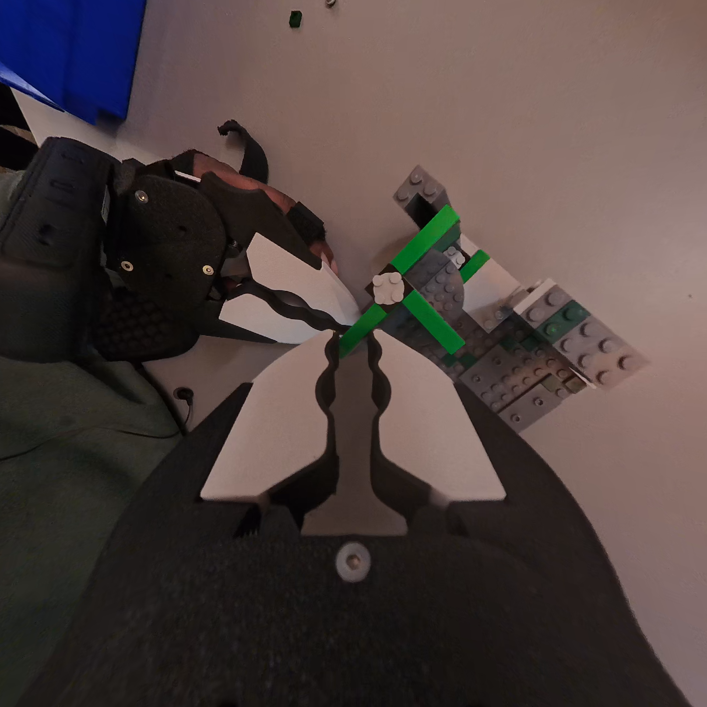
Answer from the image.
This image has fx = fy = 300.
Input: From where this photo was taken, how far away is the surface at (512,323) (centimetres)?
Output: 18.0 cm
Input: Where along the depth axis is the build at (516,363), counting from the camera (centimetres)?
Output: 18.2 cm
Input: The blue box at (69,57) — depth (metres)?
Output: 0.252 m
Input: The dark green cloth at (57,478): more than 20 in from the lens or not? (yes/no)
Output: no
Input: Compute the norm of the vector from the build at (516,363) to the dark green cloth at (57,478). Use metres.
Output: 0.345 m
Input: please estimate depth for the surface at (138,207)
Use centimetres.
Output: 14.5 cm
